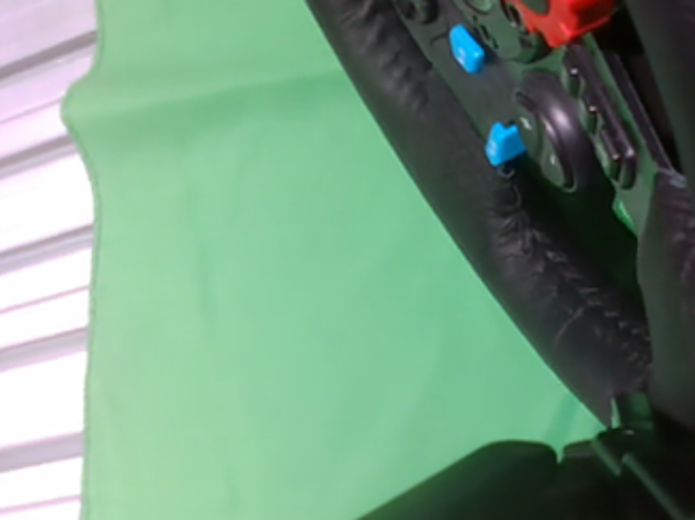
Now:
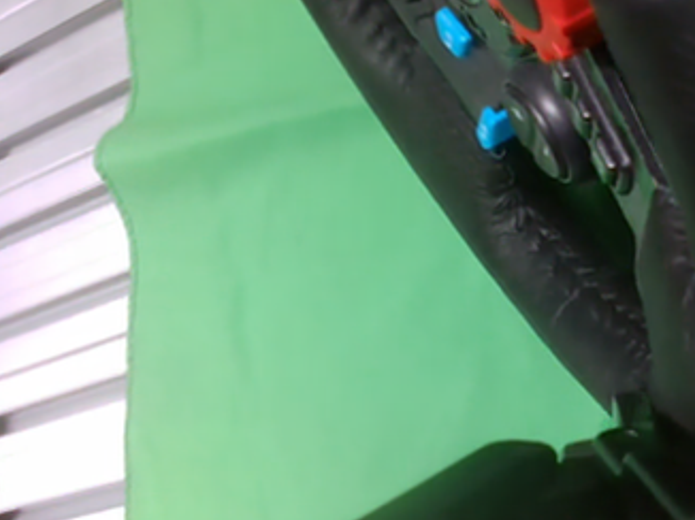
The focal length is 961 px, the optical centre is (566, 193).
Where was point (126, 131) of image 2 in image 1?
[92, 84]
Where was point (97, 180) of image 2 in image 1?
[60, 131]
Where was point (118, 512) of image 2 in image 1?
[75, 463]
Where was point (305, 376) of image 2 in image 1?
[272, 338]
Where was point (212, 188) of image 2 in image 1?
[181, 147]
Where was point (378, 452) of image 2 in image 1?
[344, 416]
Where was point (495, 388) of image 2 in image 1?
[463, 360]
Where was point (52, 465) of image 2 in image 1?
[6, 415]
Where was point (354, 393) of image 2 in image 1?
[322, 357]
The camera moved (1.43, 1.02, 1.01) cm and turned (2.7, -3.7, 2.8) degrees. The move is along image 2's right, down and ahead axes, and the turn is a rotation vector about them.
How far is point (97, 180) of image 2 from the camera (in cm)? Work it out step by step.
Match in image 1: (60, 131)
Lens distortion: small
Without the rotation = (60, 131) rotated by (-2.7, 3.7, -2.8) degrees = (136, 200)
Shift in x = 136 - 97 = 39 px
Pixels from centre = 136 - 566 = -430 px
Depth = (focal length * move right - pixels from centre * move ahead) / shift = (961 * 1.43 - (-430) * 1.01) / 39 = (1374.23 - (-434.3)) / 39 = 1808.53 / 39 = 46.4 cm
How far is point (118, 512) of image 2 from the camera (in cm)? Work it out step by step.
Match in image 1: (75, 463)
Lens distortion: small
Without the rotation = (75, 463) rotated by (-2.7, 3.7, -2.8) degrees = (159, 526)
Shift in x = 159 - 118 = 41 px
Pixels from centre = 159 - 566 = -407 px
Depth = (focal length * move right - pixels from centre * move ahead) / shift = (961 * 1.43 - (-407) * 1.01) / 41 = (1374.23 - (-411.07)) / 41 = 1785.3 / 41 = 43.5 cm
